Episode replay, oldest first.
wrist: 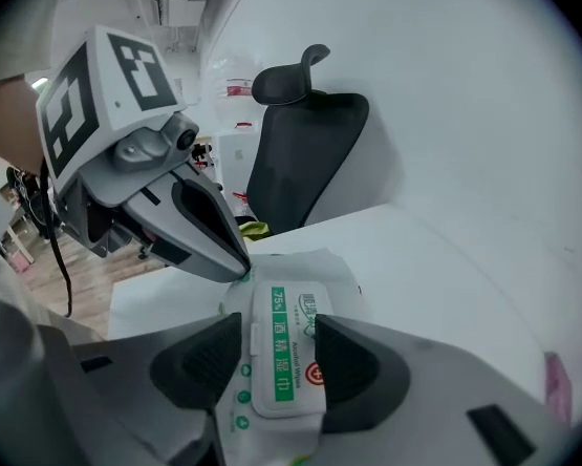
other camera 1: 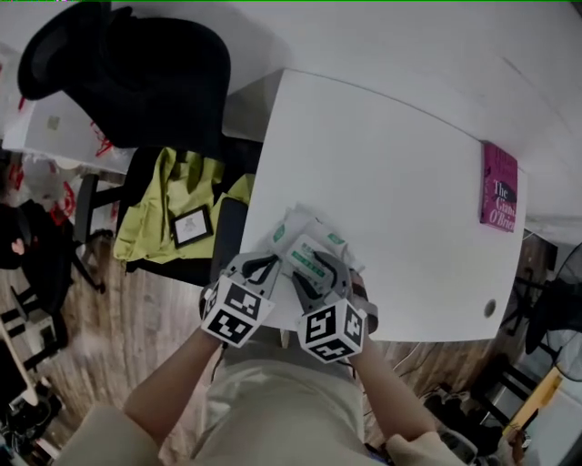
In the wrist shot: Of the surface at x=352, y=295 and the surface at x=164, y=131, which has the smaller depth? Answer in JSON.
{"value": "surface at x=164, y=131"}
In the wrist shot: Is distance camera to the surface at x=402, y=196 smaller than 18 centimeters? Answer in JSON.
{"value": false}
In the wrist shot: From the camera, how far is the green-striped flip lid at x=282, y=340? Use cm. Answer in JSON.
{"value_cm": 9.7}
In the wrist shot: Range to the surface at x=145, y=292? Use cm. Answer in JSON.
{"value_cm": 13.8}
